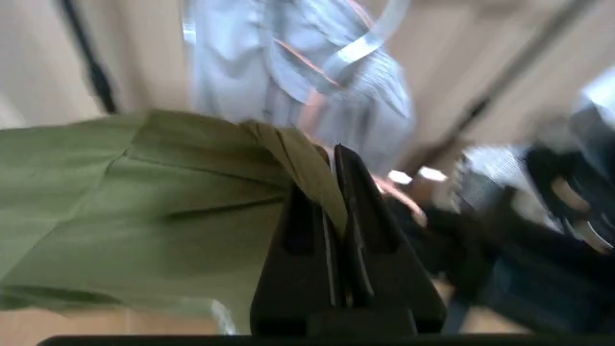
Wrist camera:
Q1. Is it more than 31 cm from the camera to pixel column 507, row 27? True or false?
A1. True

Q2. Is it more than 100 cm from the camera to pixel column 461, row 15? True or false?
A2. False

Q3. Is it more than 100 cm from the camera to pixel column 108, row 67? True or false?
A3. False

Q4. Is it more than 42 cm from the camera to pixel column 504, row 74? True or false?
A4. True

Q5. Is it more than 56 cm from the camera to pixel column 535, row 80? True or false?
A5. True

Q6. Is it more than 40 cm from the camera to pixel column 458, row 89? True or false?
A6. True

